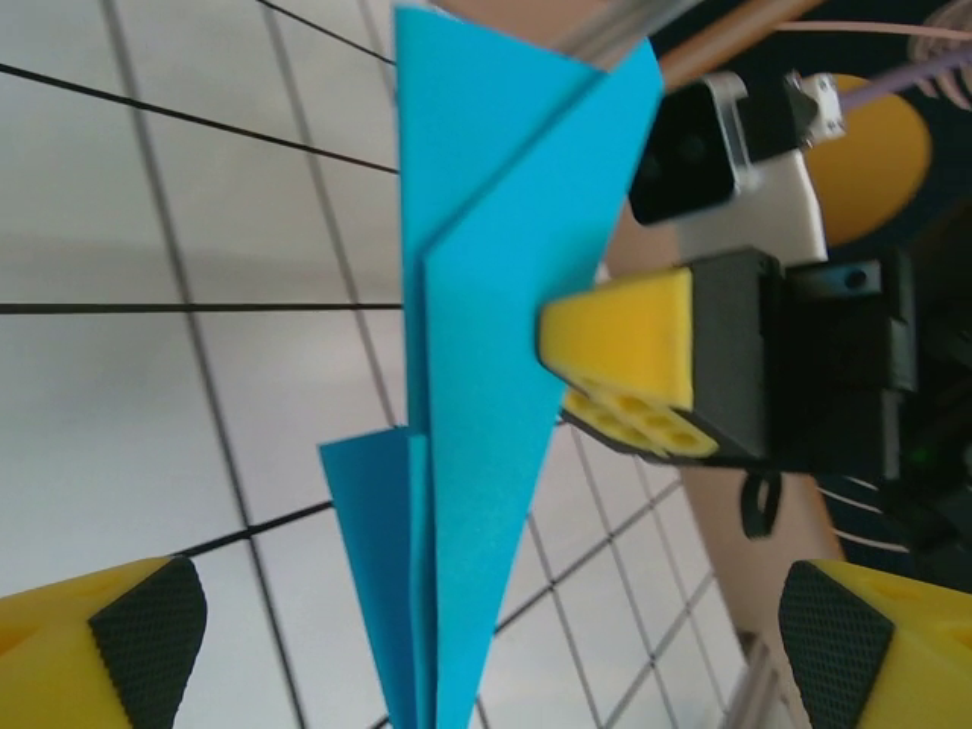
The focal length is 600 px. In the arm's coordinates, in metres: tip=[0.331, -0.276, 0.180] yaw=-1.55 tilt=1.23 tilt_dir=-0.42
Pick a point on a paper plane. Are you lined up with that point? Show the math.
Paper plane: at (486, 395)
Spot straight below the gripper: (70, 661)
Offset right in the picture ≈ 0.018 m
Offset up in the picture ≈ 0.048 m
Picture right, in the arm's axes = (cos(yaw), sin(yaw)) = (cos(-1.55), sin(-1.55)) = (0.021, -1.000)
Picture up, in the arm's axes = (-sin(yaw), cos(yaw)) = (1.000, 0.021)
Move = offset right * picture right + offset up * picture up = 0.018 * (0.021, -1.000) + 0.048 * (1.000, 0.021) = (0.048, -0.017) m
Goal = tip + move = (0.331, -0.276) + (0.048, -0.017) = (0.379, -0.293) m
Length of the move = sqrt(0.048^2 + (-0.017)^2) = 0.051 m
Lined up (within 0.02 m)? 0.051 >= 0.02, so no
